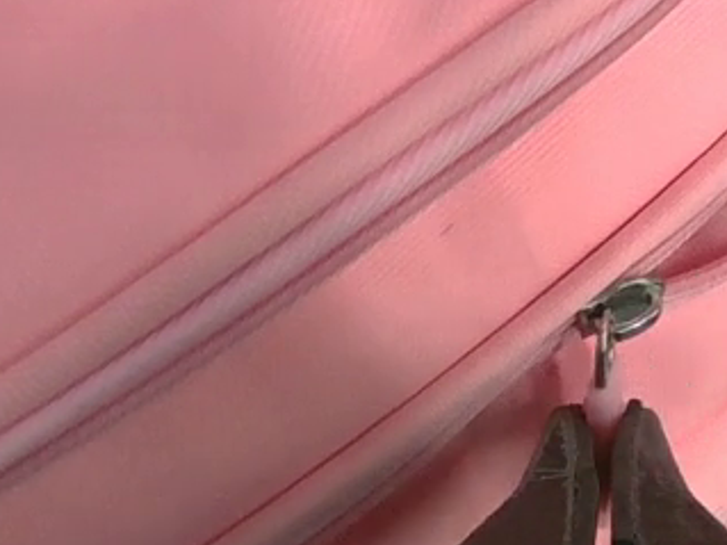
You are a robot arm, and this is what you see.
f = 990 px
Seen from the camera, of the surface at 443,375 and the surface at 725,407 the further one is the surface at 725,407.
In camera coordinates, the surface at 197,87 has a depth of 12.8 cm.
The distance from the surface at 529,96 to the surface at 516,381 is 3.9 cm.
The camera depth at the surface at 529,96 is 12.3 cm.
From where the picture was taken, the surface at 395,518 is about 13.7 cm away.
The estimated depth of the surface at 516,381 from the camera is 13.4 cm.
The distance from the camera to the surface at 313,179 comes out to 12.5 cm.
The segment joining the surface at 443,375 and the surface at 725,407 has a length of 5.2 cm.
